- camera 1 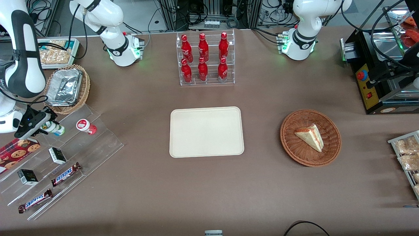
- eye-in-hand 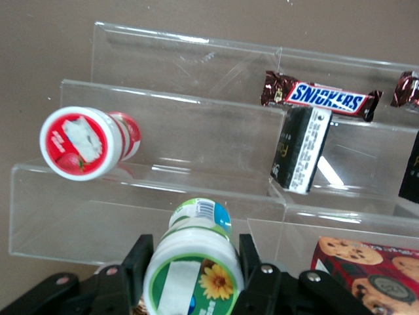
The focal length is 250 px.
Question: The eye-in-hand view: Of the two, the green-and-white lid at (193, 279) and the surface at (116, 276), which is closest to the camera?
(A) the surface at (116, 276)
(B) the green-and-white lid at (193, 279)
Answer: A

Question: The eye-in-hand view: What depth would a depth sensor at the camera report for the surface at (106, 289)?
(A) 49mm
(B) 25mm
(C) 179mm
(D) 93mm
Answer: D

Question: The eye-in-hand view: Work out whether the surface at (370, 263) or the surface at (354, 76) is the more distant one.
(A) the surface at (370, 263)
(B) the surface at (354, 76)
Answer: B

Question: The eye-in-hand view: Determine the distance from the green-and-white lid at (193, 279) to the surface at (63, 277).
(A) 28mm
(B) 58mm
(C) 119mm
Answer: B

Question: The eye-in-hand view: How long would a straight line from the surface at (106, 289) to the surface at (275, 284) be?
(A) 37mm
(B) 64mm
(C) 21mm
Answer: B

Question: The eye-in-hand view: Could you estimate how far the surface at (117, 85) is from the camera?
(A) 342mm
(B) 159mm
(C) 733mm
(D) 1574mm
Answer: A

